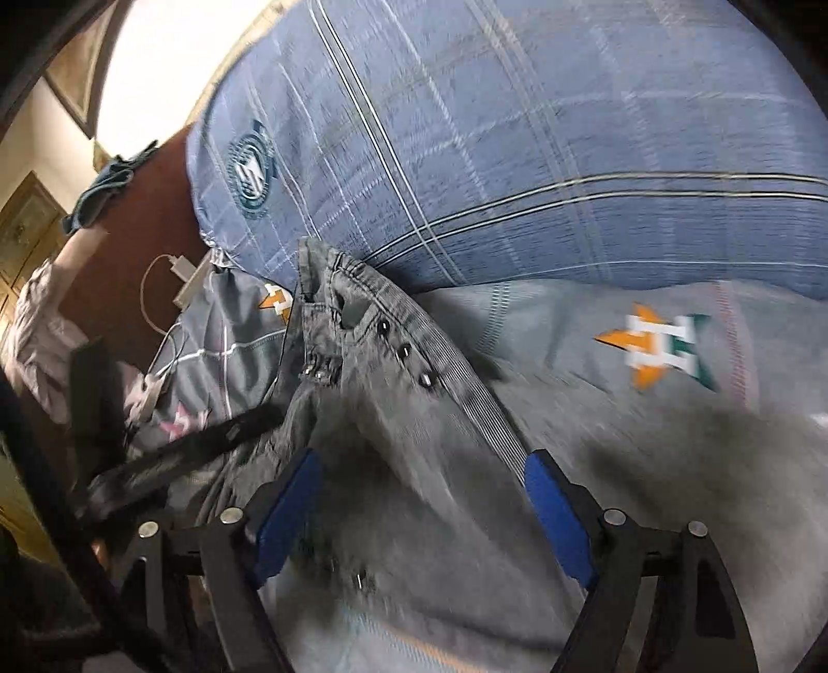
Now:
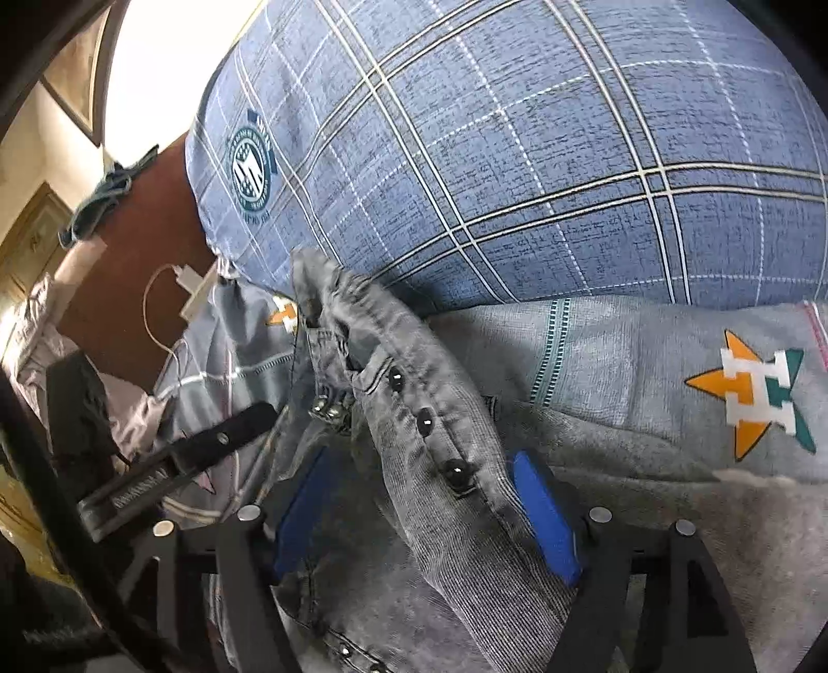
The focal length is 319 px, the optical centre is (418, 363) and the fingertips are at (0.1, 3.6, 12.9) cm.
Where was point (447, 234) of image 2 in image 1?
[415, 232]
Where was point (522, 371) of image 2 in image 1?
[471, 335]
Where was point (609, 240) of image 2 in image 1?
[538, 236]
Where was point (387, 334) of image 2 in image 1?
[378, 297]
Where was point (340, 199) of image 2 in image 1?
[330, 201]
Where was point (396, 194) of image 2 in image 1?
[376, 200]
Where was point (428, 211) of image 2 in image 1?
[401, 214]
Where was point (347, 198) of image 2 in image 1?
[336, 201]
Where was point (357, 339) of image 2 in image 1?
[354, 302]
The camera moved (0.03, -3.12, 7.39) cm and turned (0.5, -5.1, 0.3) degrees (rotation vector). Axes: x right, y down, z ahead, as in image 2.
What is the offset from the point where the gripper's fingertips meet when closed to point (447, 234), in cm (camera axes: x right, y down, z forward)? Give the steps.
Same point in image 1: (415, 232)
Lens distortion: small
Corrected for the turn = (415, 232) rotated by (-0.5, 5.1, -0.3) degrees = (443, 235)
Disparity in x = 443 - 447 = -4 px, too small to triangulate
Depth by eye ≈ 25.0 cm
Right of the camera ≈ 2.4 cm
Down from the camera ≈ -10.7 cm
From the fingertips = (right, down, depth) - fingertips = (2.4, -10.7, 25.0) - (0.1, 3.6, 12.9) = (2.3, -14.3, 12.1) cm
Between the fingers? no
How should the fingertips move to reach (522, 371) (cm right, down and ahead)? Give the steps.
Same point in image 1: (471, 335)
Lens distortion: small
Corrected for the turn = (471, 335) rotated by (-0.5, 5.1, -0.3) degrees = (501, 337)
Disparity in y = 337 - 371 = -34 px
Pixels from centre = 337 - 363 = -26 px
Depth = (focal length × move down - pixels from centre × move ahead) / disparity = (319 × (-3.12) - (-26) × 7.39) / (-34) = (-995.28 - (-192.14)) / (-34) = -803.14 / (-34) = 23.6 cm
Right of the camera ≈ 8.0 cm
Down from the camera ≈ 0.6 cm
From the fingertips = (right, down, depth) - fingertips = (8.0, 0.6, 23.6) - (0.1, 3.6, 12.9) = (7.9, -3.0, 10.7) cm
Between the fingers? no
